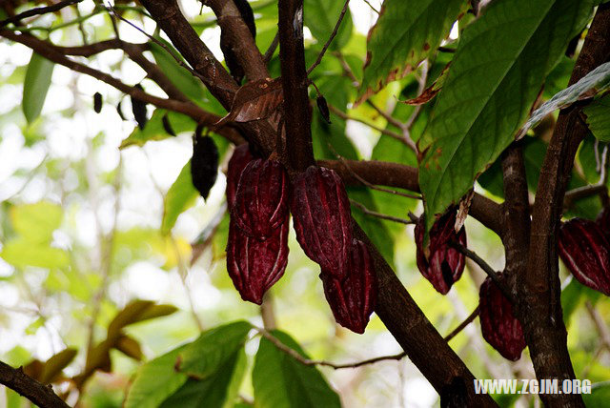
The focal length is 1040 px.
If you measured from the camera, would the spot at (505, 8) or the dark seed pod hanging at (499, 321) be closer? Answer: the spot at (505, 8)
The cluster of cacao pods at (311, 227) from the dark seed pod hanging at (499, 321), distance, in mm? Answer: 408 millimeters
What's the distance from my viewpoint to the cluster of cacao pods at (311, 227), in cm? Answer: 143.6 centimeters
